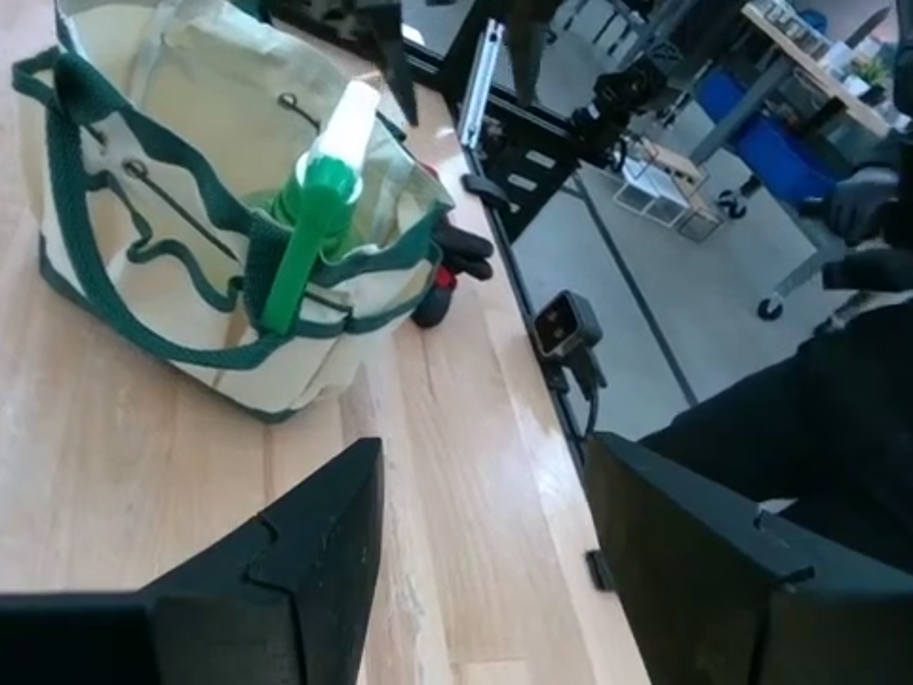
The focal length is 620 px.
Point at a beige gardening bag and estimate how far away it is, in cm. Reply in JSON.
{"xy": [175, 101], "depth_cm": 33.8}
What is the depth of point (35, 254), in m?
0.335
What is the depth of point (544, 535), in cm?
39.0
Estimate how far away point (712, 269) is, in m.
3.656
